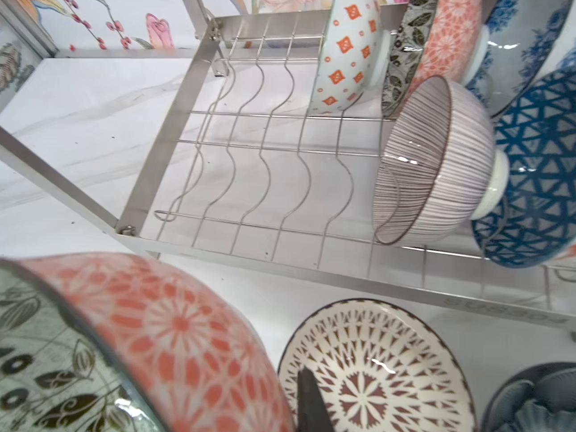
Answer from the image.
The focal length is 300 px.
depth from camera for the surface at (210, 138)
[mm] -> 378
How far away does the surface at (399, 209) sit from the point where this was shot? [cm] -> 25.3
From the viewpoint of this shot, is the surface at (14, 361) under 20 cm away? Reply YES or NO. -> YES
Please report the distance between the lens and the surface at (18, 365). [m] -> 0.100
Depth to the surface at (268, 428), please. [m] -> 0.062
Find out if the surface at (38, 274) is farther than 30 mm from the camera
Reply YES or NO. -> YES
